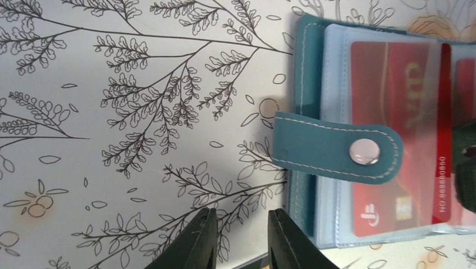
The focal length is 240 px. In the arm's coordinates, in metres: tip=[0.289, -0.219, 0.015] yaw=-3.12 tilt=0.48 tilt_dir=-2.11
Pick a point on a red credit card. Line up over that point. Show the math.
Red credit card: pixel (394, 204)
Where the gripper would land: (237, 212)
Offset right in the picture ~ 0.071 m
Offset up in the picture ~ -0.001 m
Picture right, in the arm's axes = (cos(yaw), sin(yaw)) = (cos(-3.12), sin(-3.12)) = (-1.000, -0.022)
Picture up, in the arm's axes = (-sin(yaw), cos(yaw)) = (0.022, -1.000)
Move = offset right * picture right + offset up * picture up = 0.071 * (-1.000, -0.022) + (-0.001) * (0.022, -1.000) = (-0.071, -0.001) m
Target = tip + move = (0.289, -0.219) + (-0.071, -0.001) = (0.218, -0.220) m
Distance to move = sqrt((-0.071)**2 + (-0.001)**2) = 0.071 m
Already lined up (within 0.02 m)? 0.071 >= 0.02, so no
